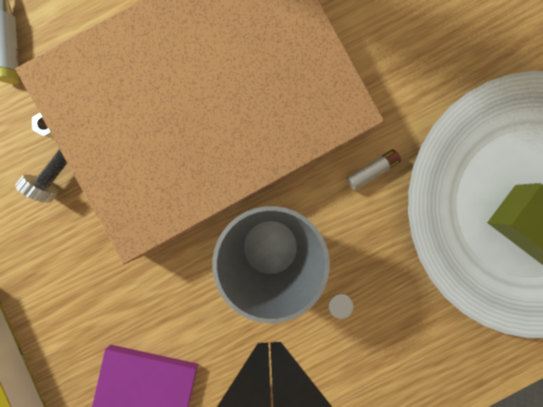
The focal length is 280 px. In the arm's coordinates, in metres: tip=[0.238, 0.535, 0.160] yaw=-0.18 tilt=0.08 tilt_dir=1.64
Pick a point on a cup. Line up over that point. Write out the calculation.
Cup: pixel (271, 264)
Where the gripper would land: (269, 265)
Error right in the picture ≈ 0.002 m
Error up in the picture ≈ 0.000 m
Picture right, in the arm's axes = (cos(yaw), sin(yaw)) = (cos(-0.18), sin(-0.18)) = (0.984, -0.179)
Picture up, in the arm's axes = (-sin(yaw), cos(yaw)) = (0.179, 0.984)
Move = error right * picture right + error up * picture up = 0.002 * (0.984, -0.179) + 0.000 * (0.179, 0.984) = (0.002, 0.000) m
Target = tip + move = (0.238, 0.535) + (0.002, 0.000) = (0.240, 0.535) m
Length of the move = sqrt(0.002^2 + 0.000^2) = 0.002 m
Lined up to begin with (within 0.02 m)? 0.002 < 0.02, so yes
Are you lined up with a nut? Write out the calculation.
Nut: pixel (41, 126)
Where the gripper would land: (269, 265)
Error right in the picture ≈ -0.204 m
Error up in the picture ≈ 0.138 m
Picture right, in the arm's axes = (cos(yaw), sin(yaw)) = (cos(-0.18), sin(-0.18)) = (0.984, -0.179)
Picture up, in the arm's axes = (-sin(yaw), cos(yaw)) = (0.179, 0.984)
Move = error right * picture right + error up * picture up = -0.204 * (0.984, -0.179) + 0.138 * (0.179, 0.984) = (-0.176, 0.172) m
Target = tip + move = (0.238, 0.535) + (-0.176, 0.172) = (0.062, 0.707) m
Length of the move = sqrt((-0.176)^2 + 0.172^2) = 0.246 m
Lined up (within 0.02 m)? 0.246 >= 0.02, so no
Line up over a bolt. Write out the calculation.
Bolt: pixel (43, 182)
Where the gripper would land: (269, 265)
Error right in the picture ≈ -0.194 m
Error up in the picture ≈ 0.085 m
Picture right, in the arm's axes = (cos(yaw), sin(yaw)) = (cos(-0.18), sin(-0.18)) = (0.984, -0.179)
Picture up, in the arm's axes = (-sin(yaw), cos(yaw)) = (0.179, 0.984)
Move = error right * picture right + error up * picture up = -0.194 * (0.984, -0.179) + 0.085 * (0.179, 0.984) = (-0.176, 0.118) m
Target = tip + move = (0.238, 0.535) + (-0.176, 0.118) = (0.062, 0.653) m
Length of the move = sqrt((-0.176)^2 + 0.118^2) = 0.212 m
Lined up to begin with (within 0.02 m)? 0.212 >= 0.02, so no
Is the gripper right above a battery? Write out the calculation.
Battery: pixel (373, 170)
Where the gripper would land: (269, 265)
Error right in the picture ≈ 0.097 m
Error up in the picture ≈ 0.085 m
Picture right, in the arm's axes = (cos(yaw), sin(yaw)) = (cos(-0.18), sin(-0.18)) = (0.984, -0.179)
Picture up, in the arm's axes = (-sin(yaw), cos(yaw)) = (0.179, 0.984)
Move = error right * picture right + error up * picture up = 0.097 * (0.984, -0.179) + 0.085 * (0.179, 0.984) = (0.111, 0.066) m
Target = tip + move = (0.238, 0.535) + (0.111, 0.066) = (0.349, 0.601) m
Length of the move = sqrt(0.111^2 + 0.066^2) = 0.129 m
Lined up (within 0.02 m)? 0.129 >= 0.02, so no
